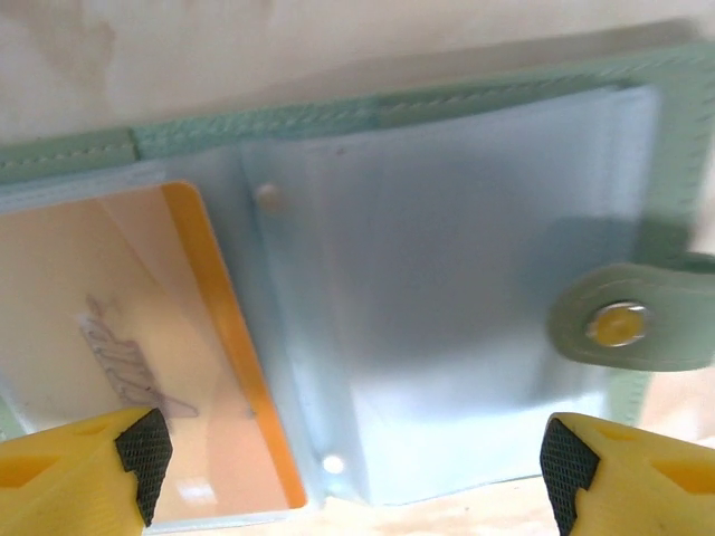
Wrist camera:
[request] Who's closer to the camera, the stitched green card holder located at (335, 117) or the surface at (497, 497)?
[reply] The stitched green card holder located at (335, 117) is the nearer one.
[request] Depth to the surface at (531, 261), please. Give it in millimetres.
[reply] It's roughly 89 millimetres from the lens.
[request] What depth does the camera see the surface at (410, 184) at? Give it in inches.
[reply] I'd say 3.1 inches.
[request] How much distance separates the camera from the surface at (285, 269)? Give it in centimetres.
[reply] Estimated at 8.8 centimetres.
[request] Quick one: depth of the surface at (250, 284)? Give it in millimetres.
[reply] Depth: 89 millimetres.
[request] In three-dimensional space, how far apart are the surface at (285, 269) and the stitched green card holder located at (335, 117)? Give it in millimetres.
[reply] Looks like 31 millimetres.
